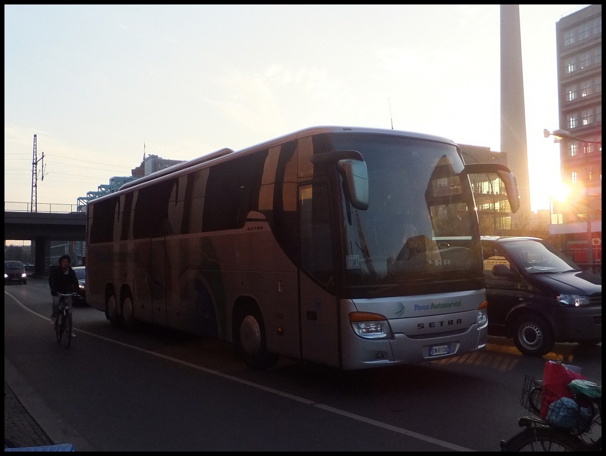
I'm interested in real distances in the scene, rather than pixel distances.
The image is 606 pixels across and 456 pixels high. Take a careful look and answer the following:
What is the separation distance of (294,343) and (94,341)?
7.13 meters

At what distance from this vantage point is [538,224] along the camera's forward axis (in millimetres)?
75250

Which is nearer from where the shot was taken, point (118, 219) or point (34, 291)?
point (118, 219)

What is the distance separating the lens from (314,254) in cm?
766

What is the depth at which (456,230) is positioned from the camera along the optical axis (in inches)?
314

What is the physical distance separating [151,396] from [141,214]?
22.5 ft

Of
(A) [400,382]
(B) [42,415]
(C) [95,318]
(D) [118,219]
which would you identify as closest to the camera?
(B) [42,415]

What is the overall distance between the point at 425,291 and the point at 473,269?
996mm

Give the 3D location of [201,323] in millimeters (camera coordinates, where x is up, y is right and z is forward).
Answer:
(-1733, -1853, 10758)

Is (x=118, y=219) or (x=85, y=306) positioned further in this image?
(x=85, y=306)

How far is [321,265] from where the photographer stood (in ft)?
24.7

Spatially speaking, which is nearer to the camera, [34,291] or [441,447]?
[441,447]

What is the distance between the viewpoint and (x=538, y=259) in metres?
10.6

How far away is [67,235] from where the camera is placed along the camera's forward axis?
60.5 meters

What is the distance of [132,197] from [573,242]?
57.1m

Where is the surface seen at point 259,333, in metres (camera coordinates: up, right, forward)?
(-1.60, -0.66, 8.97)

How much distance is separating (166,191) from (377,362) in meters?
7.10

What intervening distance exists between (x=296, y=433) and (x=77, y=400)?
3.34 meters

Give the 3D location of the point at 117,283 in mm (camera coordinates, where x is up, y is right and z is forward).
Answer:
(-1449, -4807, 15344)

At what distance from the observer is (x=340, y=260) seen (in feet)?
23.6

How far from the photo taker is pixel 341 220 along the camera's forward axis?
7.26 m

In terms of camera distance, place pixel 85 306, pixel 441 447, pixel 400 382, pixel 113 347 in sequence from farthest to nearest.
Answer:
1. pixel 85 306
2. pixel 113 347
3. pixel 400 382
4. pixel 441 447

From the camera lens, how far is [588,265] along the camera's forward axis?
20.7 meters
